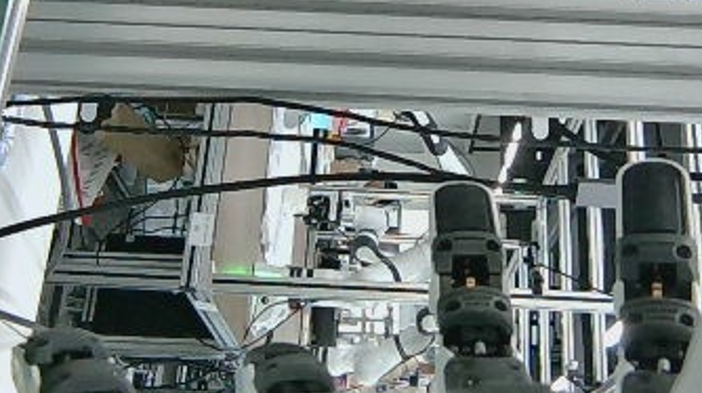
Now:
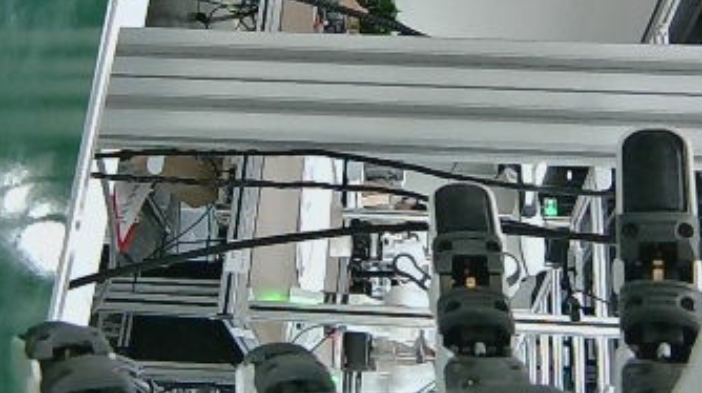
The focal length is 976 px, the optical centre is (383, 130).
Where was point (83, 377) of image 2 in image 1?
on the gripper
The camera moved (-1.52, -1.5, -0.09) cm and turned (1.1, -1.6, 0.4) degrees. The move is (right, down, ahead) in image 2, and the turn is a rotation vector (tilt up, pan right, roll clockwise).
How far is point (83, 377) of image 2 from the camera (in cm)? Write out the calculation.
In image 1: it moves with the camera, so can't triangulate
Depth by eye: about 19.9 cm
